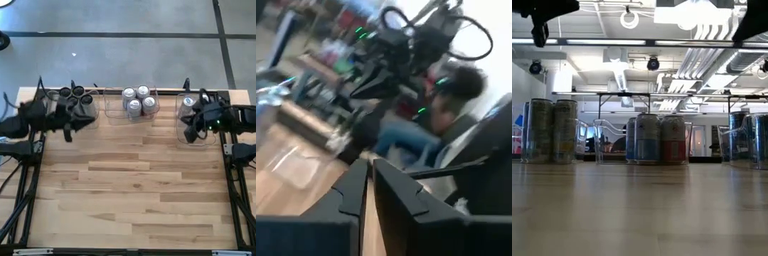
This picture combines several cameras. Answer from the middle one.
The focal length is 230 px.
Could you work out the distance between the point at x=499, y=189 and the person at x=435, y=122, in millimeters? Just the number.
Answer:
1565
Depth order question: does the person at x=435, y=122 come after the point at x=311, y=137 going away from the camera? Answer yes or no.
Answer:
yes
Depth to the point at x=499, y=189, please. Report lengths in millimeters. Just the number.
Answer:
705
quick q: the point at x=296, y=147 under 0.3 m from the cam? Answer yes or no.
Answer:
no
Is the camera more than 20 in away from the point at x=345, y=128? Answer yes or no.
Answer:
yes
